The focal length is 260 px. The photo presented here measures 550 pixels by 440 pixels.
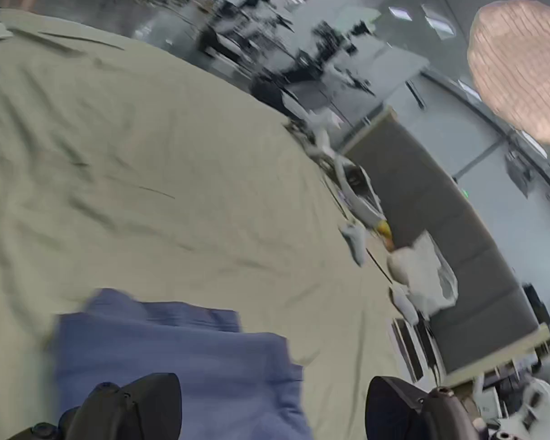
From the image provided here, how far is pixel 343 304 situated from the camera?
0.44 meters

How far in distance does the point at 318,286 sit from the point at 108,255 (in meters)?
0.33

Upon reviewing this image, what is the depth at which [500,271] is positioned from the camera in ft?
2.03

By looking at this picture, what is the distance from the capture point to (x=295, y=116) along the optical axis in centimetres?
266.2

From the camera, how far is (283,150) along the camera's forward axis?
0.78 m

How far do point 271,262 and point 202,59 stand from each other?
359.6 cm

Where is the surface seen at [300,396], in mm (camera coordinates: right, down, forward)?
(30, 199, 242)

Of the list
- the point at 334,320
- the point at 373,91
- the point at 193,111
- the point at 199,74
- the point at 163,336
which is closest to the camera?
the point at 163,336

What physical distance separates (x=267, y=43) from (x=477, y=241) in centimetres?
400.4

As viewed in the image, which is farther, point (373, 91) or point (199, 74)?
point (373, 91)

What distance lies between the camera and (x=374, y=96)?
2.65m

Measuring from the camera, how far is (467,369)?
58.0 cm

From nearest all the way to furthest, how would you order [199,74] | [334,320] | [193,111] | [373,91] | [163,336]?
1. [163,336]
2. [334,320]
3. [193,111]
4. [199,74]
5. [373,91]

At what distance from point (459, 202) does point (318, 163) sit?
55.2 centimetres

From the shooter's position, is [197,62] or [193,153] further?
[197,62]

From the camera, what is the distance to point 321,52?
2371mm

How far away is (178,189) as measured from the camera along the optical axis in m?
0.35

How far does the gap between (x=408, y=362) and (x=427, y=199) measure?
2.152 ft

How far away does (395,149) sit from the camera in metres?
1.07

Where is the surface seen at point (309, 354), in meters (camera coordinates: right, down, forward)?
(0.047, 0.179, 0.307)

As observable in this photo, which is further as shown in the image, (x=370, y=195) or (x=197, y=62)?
(x=197, y=62)

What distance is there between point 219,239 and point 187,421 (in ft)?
0.75

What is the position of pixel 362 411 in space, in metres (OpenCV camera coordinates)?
(0.134, 0.279, 0.292)
